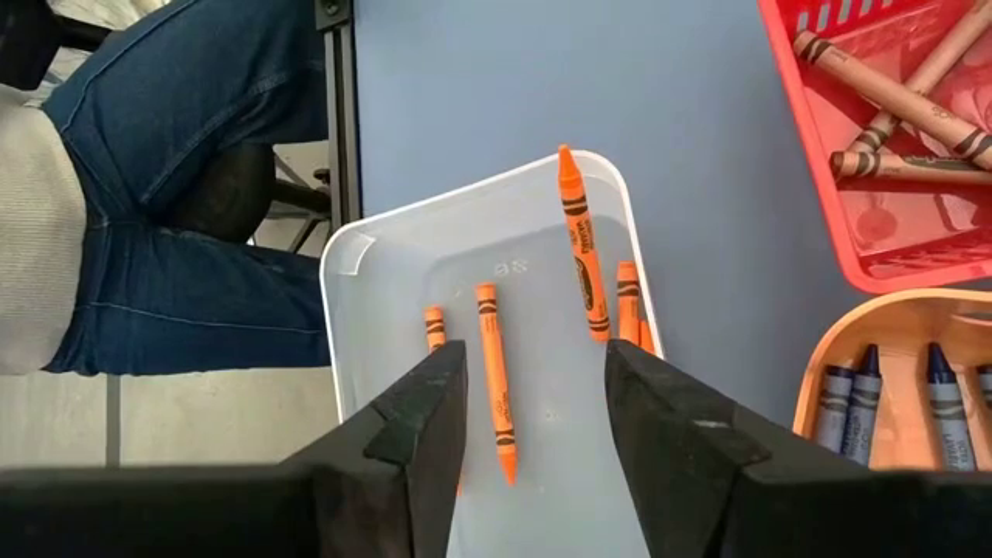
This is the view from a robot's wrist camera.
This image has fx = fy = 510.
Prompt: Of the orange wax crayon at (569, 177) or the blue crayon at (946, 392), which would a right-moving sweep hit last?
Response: the blue crayon

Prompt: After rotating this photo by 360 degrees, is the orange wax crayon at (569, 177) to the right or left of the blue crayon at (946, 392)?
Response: left

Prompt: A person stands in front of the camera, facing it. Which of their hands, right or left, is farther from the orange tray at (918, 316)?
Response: right

